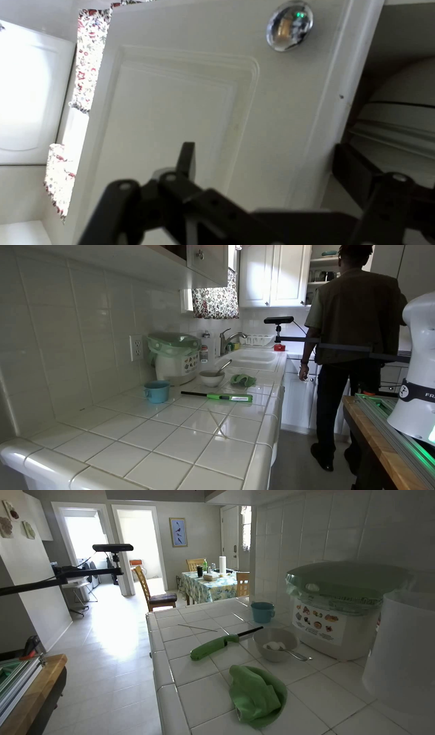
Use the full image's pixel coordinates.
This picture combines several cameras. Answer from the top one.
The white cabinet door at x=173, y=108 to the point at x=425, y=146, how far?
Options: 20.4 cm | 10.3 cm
20.4 cm
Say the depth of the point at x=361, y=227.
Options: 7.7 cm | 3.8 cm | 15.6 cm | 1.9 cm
7.7 cm
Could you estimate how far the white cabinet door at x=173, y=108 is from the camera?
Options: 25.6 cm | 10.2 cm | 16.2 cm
25.6 cm
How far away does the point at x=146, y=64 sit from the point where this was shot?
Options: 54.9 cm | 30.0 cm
30.0 cm
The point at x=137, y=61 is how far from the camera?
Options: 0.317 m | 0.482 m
0.317 m
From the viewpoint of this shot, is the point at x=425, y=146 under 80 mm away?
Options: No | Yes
No
